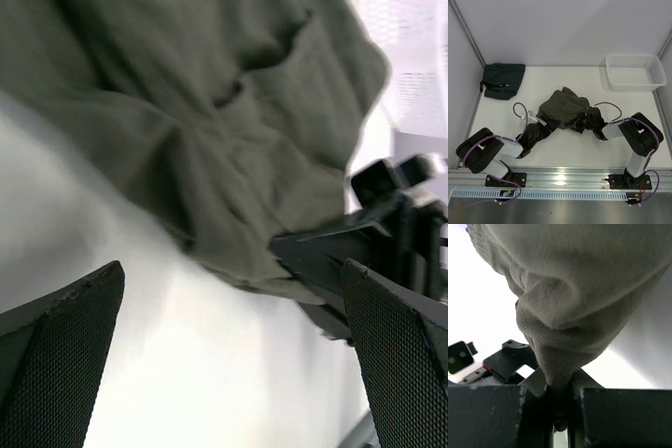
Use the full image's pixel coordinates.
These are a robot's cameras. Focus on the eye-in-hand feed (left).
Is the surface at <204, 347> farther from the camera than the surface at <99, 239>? Yep.
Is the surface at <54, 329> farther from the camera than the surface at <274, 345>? Nope.
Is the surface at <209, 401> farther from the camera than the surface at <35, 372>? Yep.
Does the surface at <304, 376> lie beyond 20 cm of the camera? Yep.
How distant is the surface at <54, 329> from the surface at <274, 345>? Roughly 21.9 cm.
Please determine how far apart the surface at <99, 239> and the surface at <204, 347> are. Roughly 9.8 cm.
